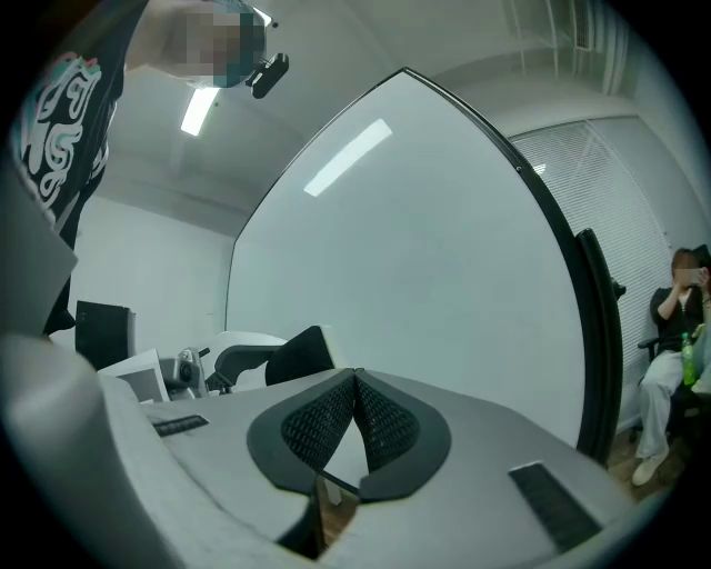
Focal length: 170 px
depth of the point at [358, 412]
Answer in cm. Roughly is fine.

9 cm

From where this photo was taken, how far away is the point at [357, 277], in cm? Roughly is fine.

23 cm

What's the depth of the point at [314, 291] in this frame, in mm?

286 mm

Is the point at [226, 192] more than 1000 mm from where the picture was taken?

Yep

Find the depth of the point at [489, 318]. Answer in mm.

126 mm

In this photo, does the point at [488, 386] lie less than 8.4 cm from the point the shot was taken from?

Nope

